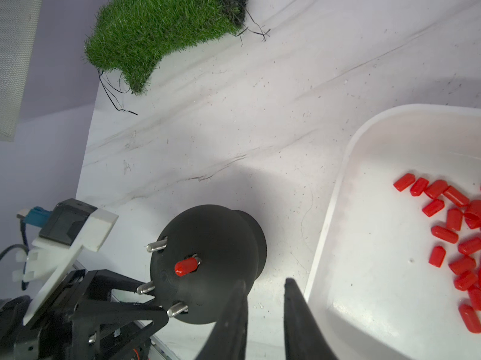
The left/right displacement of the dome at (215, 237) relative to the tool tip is 4.9 centimeters to the left.
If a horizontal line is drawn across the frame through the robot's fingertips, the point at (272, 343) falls below it.
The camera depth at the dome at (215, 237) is 20.7 centimeters.
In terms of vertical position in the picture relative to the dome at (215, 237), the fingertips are further down.
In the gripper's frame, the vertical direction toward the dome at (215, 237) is down.
